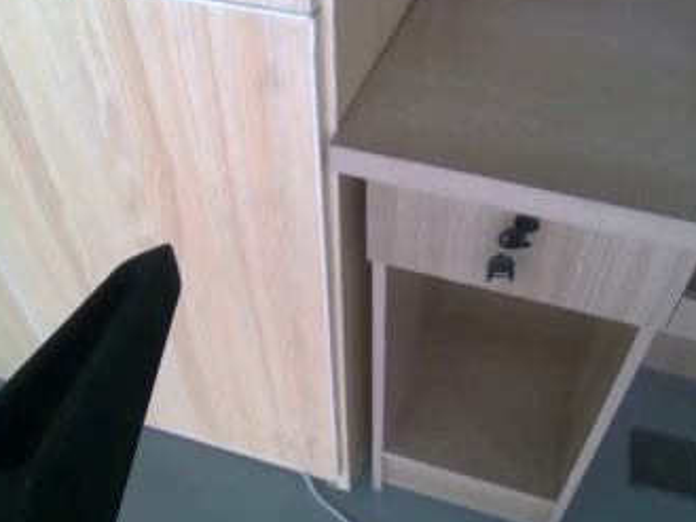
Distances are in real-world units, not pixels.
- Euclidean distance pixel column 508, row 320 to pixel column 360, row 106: 59.7 centimetres
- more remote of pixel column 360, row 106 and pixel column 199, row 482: pixel column 199, row 482
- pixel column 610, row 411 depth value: 71.4 centimetres
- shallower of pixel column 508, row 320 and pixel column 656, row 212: pixel column 656, row 212
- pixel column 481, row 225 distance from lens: 56.9 centimetres
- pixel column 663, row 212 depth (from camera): 50.1 centimetres
